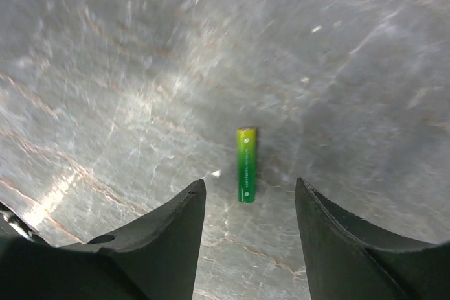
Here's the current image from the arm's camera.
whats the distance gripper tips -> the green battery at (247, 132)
3.0 cm away.
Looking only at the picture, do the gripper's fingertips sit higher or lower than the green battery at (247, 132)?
The gripper's fingertips are lower in the picture.
